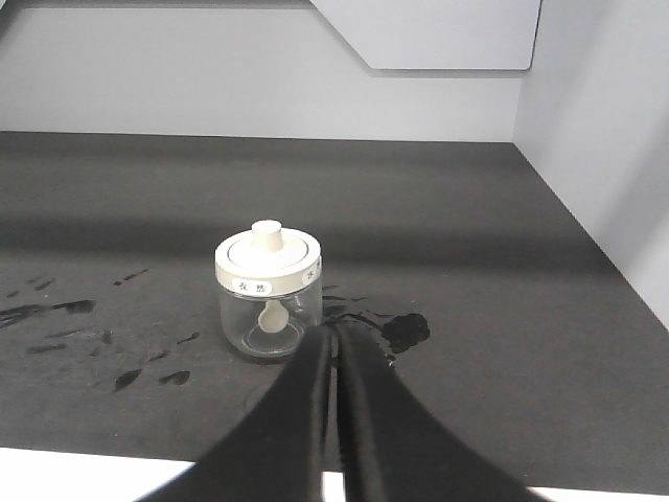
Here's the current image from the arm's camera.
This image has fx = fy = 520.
Find a jar. Give the pixel, then the depth in centimetres. Format: JSON
Answer:
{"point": [269, 291], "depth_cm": 36}
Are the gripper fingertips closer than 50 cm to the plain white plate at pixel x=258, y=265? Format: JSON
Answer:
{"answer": null}
is there a dark blot here
Format: JSON
Answer:
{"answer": true}
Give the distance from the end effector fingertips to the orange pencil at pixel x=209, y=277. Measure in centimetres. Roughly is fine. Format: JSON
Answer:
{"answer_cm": null}
